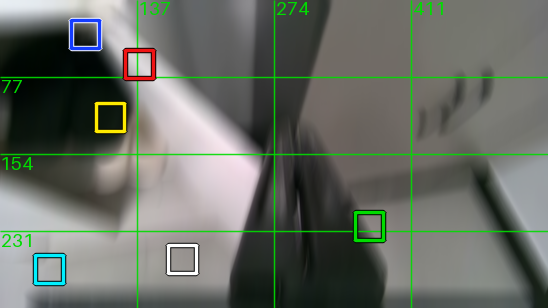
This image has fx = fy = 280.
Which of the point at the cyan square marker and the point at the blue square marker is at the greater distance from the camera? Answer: The point at the cyan square marker
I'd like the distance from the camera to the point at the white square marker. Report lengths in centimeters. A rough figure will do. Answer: 102 cm
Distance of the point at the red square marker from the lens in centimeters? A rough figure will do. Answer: 21 cm
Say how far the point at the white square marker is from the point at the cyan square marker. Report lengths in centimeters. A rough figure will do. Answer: 45 cm
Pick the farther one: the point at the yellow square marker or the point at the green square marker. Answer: The point at the green square marker
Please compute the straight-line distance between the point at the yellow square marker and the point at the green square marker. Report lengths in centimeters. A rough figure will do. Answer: 101 cm
